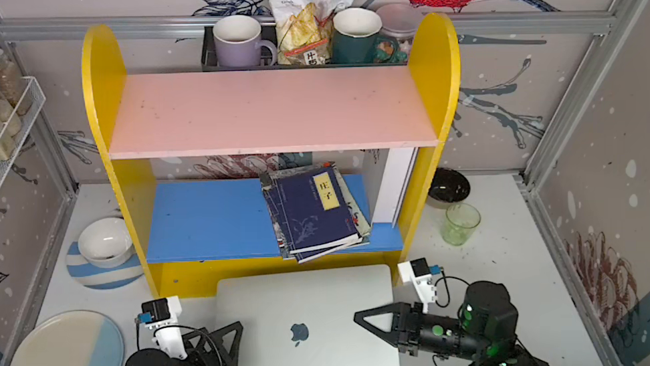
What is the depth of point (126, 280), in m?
1.038
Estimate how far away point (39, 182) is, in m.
1.151
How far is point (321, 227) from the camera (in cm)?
92.6
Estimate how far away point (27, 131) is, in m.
0.878
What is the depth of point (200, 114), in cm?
76.5
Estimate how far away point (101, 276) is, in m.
1.042
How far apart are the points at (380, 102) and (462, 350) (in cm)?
40.2
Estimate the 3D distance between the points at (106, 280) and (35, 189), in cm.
29.9
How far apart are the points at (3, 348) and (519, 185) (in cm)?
125.7
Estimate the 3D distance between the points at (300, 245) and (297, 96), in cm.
27.1
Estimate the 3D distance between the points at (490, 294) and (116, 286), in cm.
72.7
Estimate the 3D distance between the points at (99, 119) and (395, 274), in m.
0.505
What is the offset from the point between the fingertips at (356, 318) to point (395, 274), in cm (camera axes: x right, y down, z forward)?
6.5, -6.9, 1.0
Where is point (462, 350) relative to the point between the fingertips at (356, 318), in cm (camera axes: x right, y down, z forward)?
14.2, 3.1, -7.2
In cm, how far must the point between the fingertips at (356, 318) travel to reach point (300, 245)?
18.3
